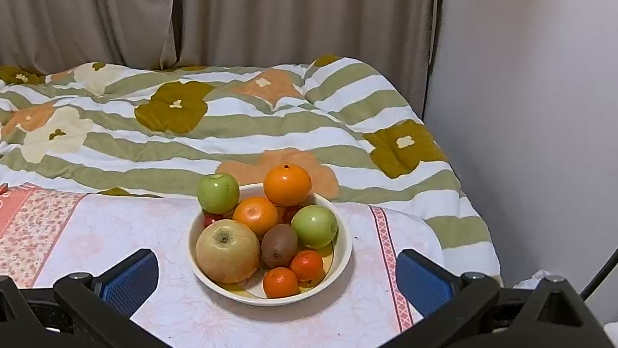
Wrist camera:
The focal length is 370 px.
**Question:** From this photo, how wide is the yellowish apple? [m]
**Answer:** 0.073

**Question:** What distance separates the bowl from the camera? [m]
**Answer:** 0.419

**Question:** Compare the depth of the kiwi and the cloth; which is closer to the camera?
**Answer:** kiwi

**Question:** The yellowish apple is how far from the camera? [m]
**Answer:** 0.384

**Question:** Estimate, in the real 3D scene, the distance from the bowl near [343, 251] to the kiwi near [279, 245]. [m]
**Answer:** 0.080

